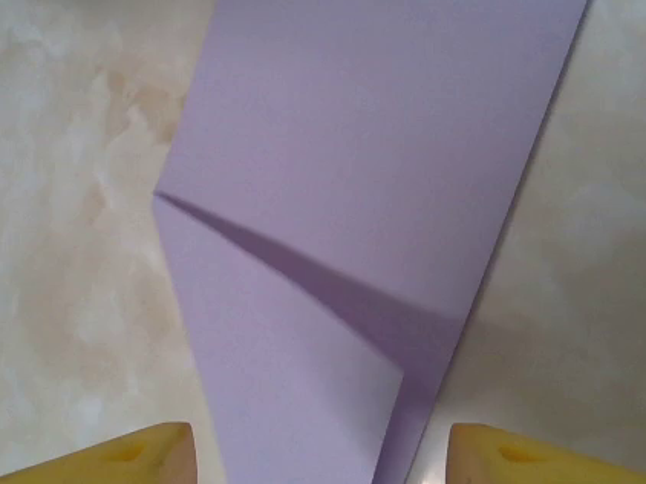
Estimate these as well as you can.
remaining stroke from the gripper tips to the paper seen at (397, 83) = 0.06 meters.
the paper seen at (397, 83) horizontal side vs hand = Right.
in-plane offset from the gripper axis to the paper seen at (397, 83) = 0.02 meters to the right, then 0.04 meters up.
